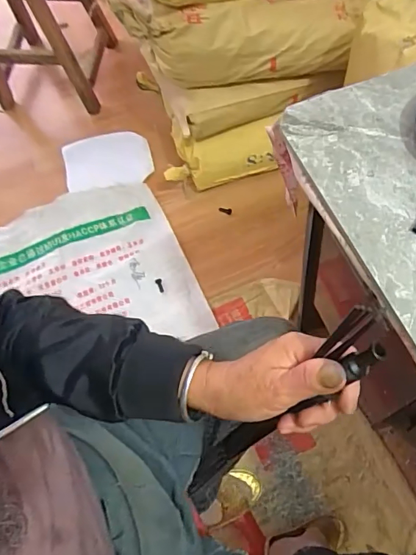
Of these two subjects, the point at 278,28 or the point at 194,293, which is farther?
the point at 194,293

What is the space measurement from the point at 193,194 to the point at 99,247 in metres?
0.333

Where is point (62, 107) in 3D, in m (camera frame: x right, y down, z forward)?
(-0.503, -0.614, 1.747)

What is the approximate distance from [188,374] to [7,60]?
1.518 m

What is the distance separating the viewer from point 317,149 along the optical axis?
1.596ft

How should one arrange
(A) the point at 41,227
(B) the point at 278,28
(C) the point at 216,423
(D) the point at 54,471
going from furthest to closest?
(A) the point at 41,227, (B) the point at 278,28, (C) the point at 216,423, (D) the point at 54,471

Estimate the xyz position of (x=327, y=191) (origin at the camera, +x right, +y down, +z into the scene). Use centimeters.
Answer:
(12.9, -9.0, 45.9)

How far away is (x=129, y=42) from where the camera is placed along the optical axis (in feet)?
6.218

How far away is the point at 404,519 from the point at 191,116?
1.133 m

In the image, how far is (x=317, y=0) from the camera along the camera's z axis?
1.118m

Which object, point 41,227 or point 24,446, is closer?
point 24,446

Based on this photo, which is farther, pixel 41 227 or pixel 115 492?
pixel 41 227

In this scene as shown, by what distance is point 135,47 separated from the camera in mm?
1892

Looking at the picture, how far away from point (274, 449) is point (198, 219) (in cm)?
72.7

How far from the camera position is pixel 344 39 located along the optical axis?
3.724 ft

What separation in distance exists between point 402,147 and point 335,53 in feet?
2.651

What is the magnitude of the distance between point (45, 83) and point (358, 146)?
5.011 feet

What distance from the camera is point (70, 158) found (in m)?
1.580

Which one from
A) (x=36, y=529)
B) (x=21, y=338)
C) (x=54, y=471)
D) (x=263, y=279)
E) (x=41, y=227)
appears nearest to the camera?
(x=36, y=529)

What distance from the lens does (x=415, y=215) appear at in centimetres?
42.7

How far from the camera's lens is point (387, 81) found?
20.30 inches

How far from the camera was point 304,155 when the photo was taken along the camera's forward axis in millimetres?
483

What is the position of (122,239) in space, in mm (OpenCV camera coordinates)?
(-243, -114, 1427)
